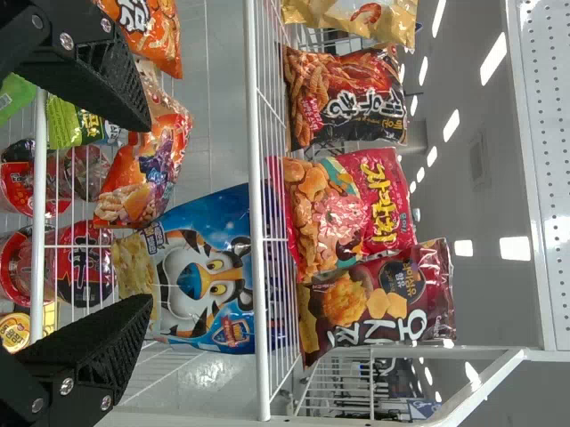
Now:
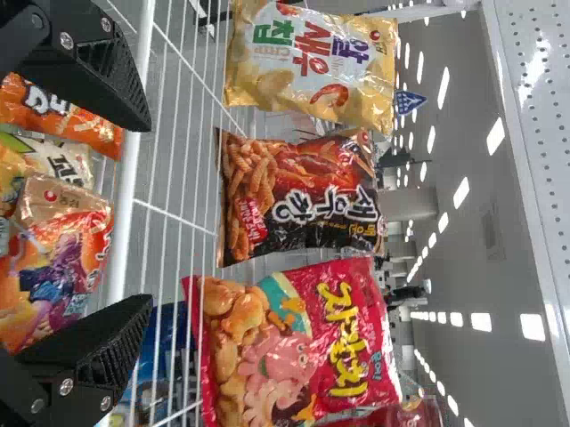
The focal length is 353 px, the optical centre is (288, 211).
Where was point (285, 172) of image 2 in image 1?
[336, 77]
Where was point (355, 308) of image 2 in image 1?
[388, 181]
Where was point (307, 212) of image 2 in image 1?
[353, 108]
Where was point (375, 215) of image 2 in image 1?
[402, 113]
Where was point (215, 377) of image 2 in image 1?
[296, 223]
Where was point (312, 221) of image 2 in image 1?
[355, 117]
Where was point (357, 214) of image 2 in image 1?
[389, 111]
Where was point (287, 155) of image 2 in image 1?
[334, 64]
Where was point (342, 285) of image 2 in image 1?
[378, 165]
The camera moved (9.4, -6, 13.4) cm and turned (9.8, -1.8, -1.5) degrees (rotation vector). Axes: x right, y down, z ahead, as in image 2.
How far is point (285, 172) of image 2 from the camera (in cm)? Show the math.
In image 1: (336, 77)
Lens distortion: small
Corrected for the turn = (336, 77) rotated by (-9.8, 1.8, 1.5) degrees = (347, 143)
Parallax in x = 347 - 285 = 62 px
Pixels from centre = 347 - 288 = 59 px
Depth = (focal length * move right - pixels from centre * move ahead) / parallax = (353 * 9.4 - 59 * 13.4) / 62 = (3318.2 - 790.6) / 62 = 2527.6 / 62 = 40.8 cm
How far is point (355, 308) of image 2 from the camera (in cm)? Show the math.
In image 1: (388, 181)
Lens distortion: small
Corrected for the turn = (388, 181) rotated by (-9.8, 1.8, 1.5) degrees = (400, 244)
Parallax in y = 244 - 308 = -64 px
Pixels from centre = 244 - 211 = 33 px
Depth = (focal length * move down - pixels from centre * move ahead) / parallax = (353 * (-6) - 33 * 13.4) / (-64) = (-2118 - 442.2) / (-64) = -2560.2 / (-64) = 40.0 cm
